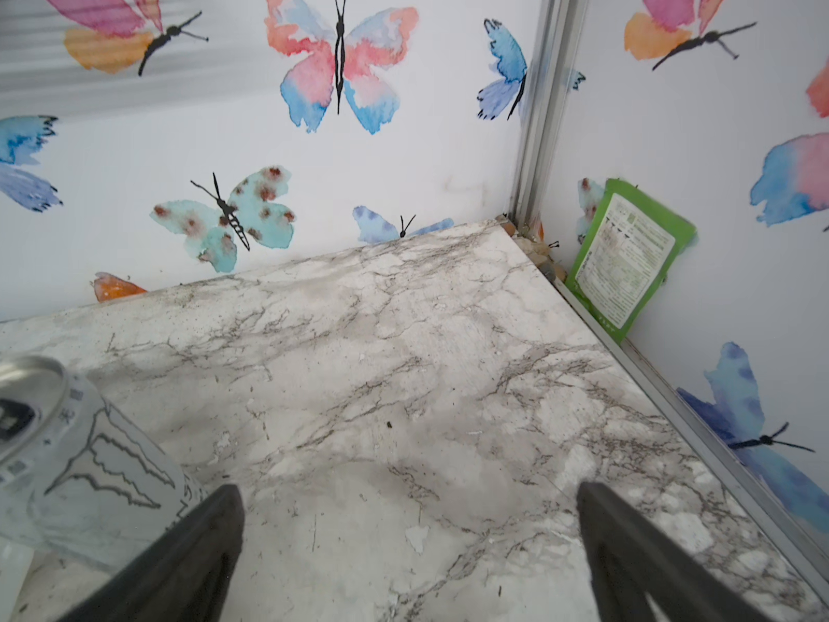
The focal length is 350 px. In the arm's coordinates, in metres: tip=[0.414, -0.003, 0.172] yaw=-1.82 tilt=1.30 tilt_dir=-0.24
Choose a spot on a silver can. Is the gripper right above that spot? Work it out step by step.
Silver can: pixel (24, 456)
Going straight down, the gripper lands at: (415, 619)
Error right in the picture ≈ -0.139 m
Error up in the picture ≈ 0.022 m
Picture right, in the arm's axes = (cos(yaw), sin(yaw)) = (cos(-1.82), sin(-1.82)) = (-0.247, -0.969)
Picture up, in the arm's axes = (-sin(yaw), cos(yaw)) = (0.969, -0.247)
Move = error right × picture right + error up × picture up = -0.139 × (-0.247, -0.969) + 0.022 × (0.969, -0.247) = (0.056, 0.129) m
Target = tip + move = (0.414, -0.003) + (0.056, 0.129) = (0.470, 0.126) m
Length of the move = √(0.056² + 0.129²) = 0.141 m
Lined up (within 0.02 m)? 0.141 ≥ 0.02, so no
